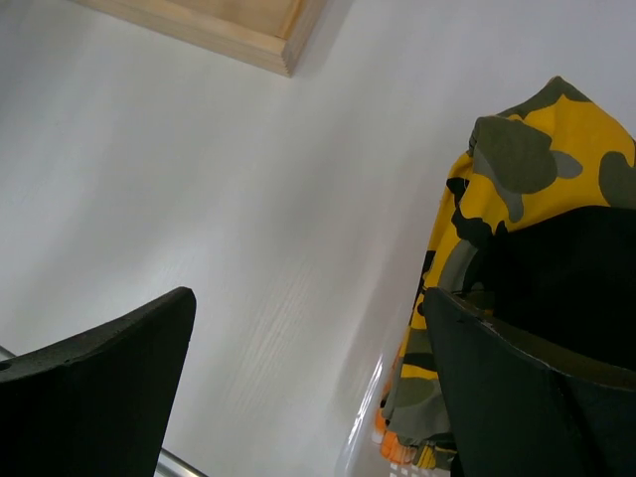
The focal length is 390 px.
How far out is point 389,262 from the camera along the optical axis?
419 mm

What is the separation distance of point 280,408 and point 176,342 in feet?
1.05

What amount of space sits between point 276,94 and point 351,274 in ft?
0.75

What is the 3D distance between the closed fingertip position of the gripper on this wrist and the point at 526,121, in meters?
0.17

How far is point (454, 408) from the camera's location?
118 mm

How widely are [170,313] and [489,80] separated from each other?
1.431 feet

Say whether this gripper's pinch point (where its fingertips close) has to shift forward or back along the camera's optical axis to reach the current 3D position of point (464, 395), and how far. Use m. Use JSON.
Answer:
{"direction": "back", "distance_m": 0.038}

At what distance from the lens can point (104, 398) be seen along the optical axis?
8.6cm

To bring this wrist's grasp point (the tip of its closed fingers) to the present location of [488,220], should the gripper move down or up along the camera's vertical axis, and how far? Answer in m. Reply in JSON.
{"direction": "up", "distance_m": 0.033}

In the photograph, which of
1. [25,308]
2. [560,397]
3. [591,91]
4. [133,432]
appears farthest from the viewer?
[25,308]

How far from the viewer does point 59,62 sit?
0.51 meters

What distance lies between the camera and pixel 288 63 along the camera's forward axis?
0.44 metres

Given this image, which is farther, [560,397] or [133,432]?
[133,432]

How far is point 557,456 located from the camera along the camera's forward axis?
70 mm

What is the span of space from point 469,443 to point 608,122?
21.8 cm

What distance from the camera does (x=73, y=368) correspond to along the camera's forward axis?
7.5 cm

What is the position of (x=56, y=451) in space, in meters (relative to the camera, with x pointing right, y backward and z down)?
(-0.048, -0.070, 0.038)

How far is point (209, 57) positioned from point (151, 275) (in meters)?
0.28

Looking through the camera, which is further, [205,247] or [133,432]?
[205,247]

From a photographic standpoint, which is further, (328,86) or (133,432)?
(328,86)

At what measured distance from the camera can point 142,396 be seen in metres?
0.10

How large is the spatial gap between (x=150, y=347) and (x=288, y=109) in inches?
15.45

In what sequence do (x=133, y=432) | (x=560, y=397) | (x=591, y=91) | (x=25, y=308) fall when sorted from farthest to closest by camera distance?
(x=25, y=308) > (x=591, y=91) > (x=133, y=432) > (x=560, y=397)

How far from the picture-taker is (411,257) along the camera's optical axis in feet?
1.37

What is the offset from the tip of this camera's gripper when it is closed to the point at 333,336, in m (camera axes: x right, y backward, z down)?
(0.020, -0.268, 0.081)

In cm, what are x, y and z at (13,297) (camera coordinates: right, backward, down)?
(-37.4, -47.2, 6.8)

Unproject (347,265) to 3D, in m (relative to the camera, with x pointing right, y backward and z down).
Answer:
(0.032, -0.424, 0.026)
